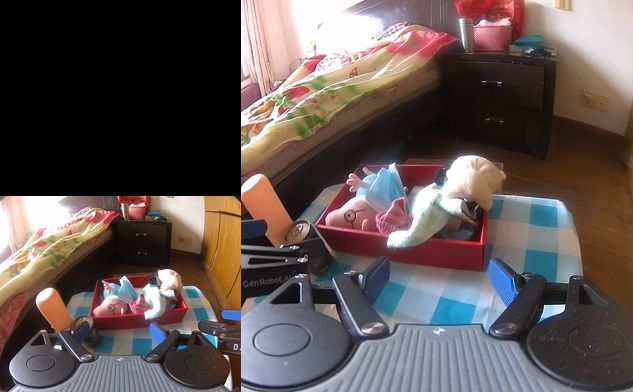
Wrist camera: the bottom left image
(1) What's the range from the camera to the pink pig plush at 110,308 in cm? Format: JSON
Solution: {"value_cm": 31.4}
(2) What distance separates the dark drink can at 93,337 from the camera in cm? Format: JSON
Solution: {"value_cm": 26.4}
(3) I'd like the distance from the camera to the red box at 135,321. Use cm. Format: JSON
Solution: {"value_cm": 30.9}
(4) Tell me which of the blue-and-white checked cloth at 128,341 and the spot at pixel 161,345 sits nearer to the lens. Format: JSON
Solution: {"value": "spot at pixel 161,345"}
